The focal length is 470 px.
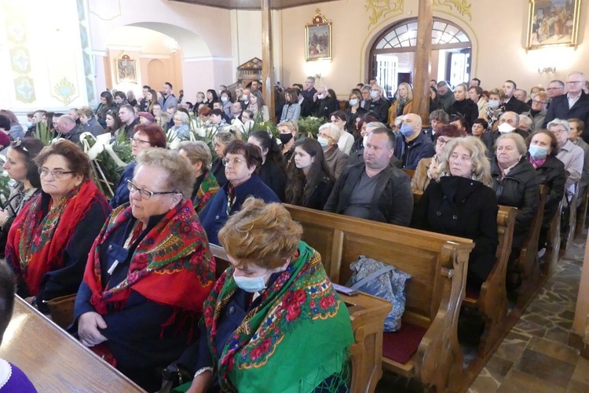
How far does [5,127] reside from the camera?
589 cm

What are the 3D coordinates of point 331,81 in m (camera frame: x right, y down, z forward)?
(0.94, -2.89, 11.74)

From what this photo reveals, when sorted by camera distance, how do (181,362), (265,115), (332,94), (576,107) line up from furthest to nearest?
1. (332,94)
2. (265,115)
3. (576,107)
4. (181,362)

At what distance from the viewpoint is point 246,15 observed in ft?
40.8

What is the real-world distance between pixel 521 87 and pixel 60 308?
918cm

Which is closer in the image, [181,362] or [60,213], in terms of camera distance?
[181,362]

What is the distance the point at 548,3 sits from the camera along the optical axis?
8.38 metres

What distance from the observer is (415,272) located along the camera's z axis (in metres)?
2.13

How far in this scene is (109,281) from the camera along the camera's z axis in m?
1.92

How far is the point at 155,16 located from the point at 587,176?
32.3 feet

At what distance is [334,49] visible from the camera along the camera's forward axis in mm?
11562

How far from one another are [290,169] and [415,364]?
6.17ft

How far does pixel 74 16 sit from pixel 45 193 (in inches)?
336

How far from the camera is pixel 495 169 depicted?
346 centimetres

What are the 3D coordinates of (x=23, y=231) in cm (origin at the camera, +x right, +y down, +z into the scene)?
(-141, 18, 243)

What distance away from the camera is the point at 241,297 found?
5.17 feet

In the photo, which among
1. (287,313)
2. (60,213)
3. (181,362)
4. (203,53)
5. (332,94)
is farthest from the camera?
(203,53)

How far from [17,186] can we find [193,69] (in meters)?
10.2

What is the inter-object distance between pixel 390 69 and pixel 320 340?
11.1 metres

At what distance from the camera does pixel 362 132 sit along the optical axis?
5.05 m

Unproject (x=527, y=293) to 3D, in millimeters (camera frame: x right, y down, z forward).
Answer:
(1667, 697, 3334)

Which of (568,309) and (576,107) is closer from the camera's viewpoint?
(568,309)

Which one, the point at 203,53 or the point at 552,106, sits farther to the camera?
the point at 203,53
